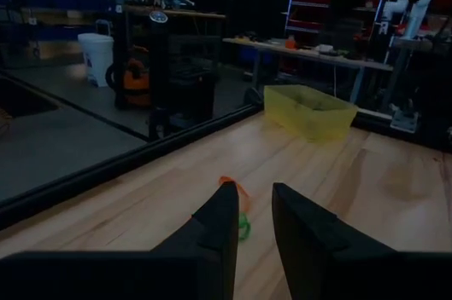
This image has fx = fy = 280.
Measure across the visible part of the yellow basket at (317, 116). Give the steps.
Physical size ~ 19.5 cm
Edges: (265, 96), (349, 130)
Apparent size = sqrt((349 - 265)**2 + (130 - 96)**2) = 91 px
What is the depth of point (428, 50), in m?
1.862
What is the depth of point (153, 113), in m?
2.106
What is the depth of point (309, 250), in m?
0.069
